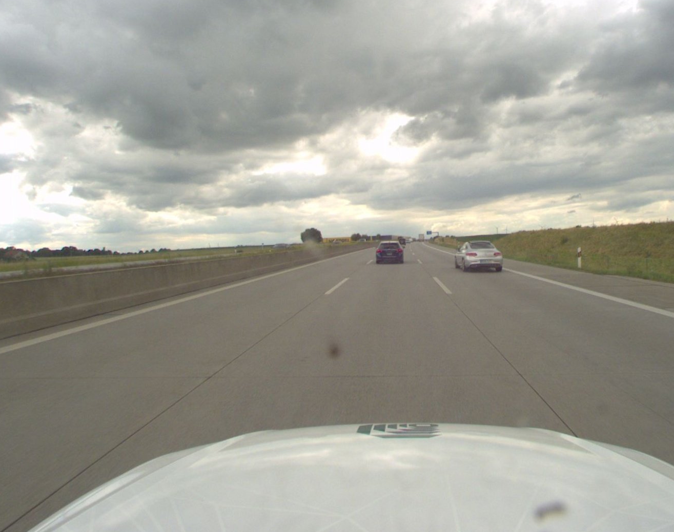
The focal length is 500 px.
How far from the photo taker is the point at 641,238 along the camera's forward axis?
57475 millimetres

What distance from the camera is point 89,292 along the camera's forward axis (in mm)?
11271

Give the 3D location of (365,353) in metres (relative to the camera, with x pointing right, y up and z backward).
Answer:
(0.41, -1.15, -6.78)

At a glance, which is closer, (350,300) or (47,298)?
(47,298)

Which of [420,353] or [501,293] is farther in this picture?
[501,293]

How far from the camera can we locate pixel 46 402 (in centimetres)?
528

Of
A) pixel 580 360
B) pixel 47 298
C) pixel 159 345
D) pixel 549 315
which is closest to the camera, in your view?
pixel 580 360

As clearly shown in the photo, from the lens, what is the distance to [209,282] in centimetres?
1766

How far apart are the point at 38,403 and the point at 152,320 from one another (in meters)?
5.30

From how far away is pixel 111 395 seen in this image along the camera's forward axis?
536cm

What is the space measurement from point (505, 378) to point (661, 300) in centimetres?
812

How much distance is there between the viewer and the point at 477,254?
20.5 metres

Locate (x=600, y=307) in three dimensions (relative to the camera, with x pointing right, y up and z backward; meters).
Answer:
(5.67, -0.89, -10.17)

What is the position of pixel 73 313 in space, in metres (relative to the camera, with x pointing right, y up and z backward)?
(-5.17, -0.90, -10.62)

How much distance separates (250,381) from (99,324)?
5.78m

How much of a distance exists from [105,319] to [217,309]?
7.42 feet

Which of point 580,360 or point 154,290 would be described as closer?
point 580,360

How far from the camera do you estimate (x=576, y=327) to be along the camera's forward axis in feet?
26.6

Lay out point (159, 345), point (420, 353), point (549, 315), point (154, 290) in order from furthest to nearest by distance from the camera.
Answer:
point (154, 290), point (549, 315), point (159, 345), point (420, 353)

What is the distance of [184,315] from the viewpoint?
11026mm

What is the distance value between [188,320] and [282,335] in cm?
287

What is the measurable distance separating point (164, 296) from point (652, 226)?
65427mm

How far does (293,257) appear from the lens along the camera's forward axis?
31458 mm
